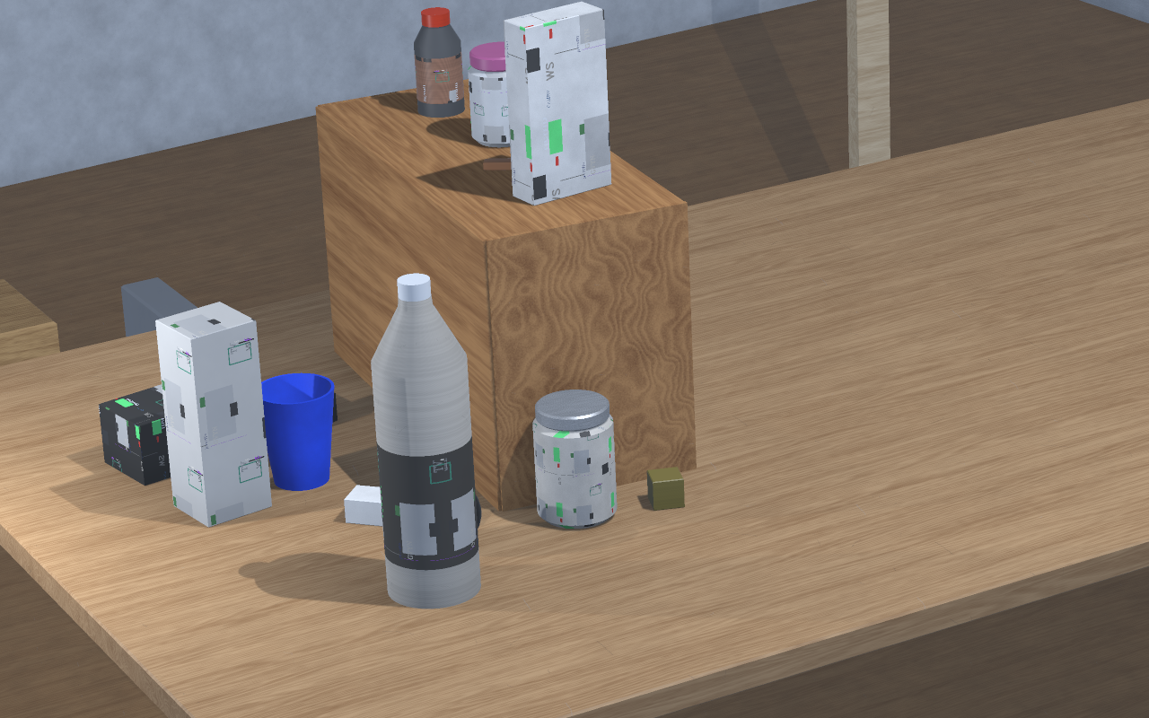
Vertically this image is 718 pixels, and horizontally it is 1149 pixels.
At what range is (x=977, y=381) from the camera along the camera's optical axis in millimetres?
3621

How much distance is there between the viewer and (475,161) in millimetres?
3482

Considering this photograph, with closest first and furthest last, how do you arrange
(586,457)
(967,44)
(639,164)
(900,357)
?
(586,457), (900,357), (639,164), (967,44)

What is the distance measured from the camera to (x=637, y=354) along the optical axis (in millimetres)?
3374

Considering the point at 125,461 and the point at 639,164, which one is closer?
the point at 125,461

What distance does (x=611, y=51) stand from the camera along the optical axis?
7.626 m

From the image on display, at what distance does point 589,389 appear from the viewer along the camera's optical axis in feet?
11.040

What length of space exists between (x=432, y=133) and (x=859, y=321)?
549 mm

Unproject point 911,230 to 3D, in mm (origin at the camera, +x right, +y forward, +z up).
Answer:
(399, 4055, 153)

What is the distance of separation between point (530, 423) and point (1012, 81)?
411.9cm

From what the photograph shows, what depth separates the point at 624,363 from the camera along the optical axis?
3.371 meters

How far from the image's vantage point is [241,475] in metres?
3.373

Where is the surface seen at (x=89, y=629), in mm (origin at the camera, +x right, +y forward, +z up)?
(-456, 3217, -254)

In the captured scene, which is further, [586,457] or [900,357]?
[900,357]

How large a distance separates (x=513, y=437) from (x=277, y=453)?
249mm

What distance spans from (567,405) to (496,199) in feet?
0.732

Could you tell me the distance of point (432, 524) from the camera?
314.7 cm
